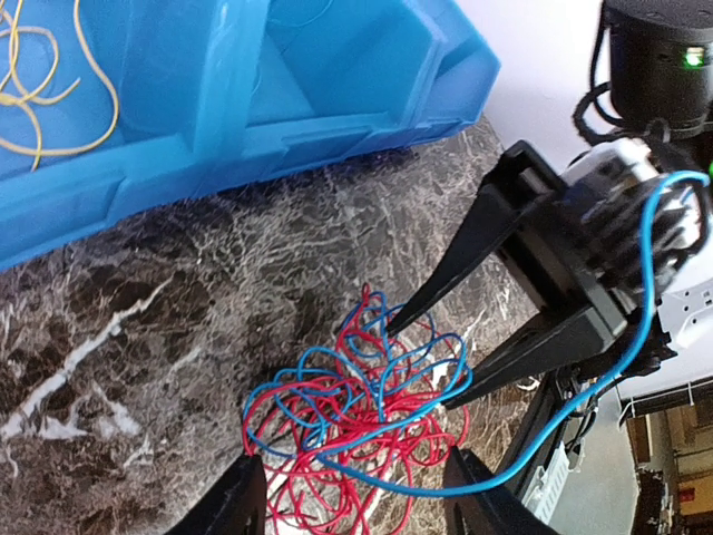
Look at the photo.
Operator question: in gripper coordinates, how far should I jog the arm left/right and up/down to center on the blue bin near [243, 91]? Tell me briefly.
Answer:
Shift 1.6 inches left and 3.7 inches up.
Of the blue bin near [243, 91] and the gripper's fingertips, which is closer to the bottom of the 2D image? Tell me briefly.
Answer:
The gripper's fingertips are nearer the bottom of the 2D image than the blue bin near [243, 91].
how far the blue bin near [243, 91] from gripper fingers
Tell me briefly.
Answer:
My estimate: 5.2 inches.
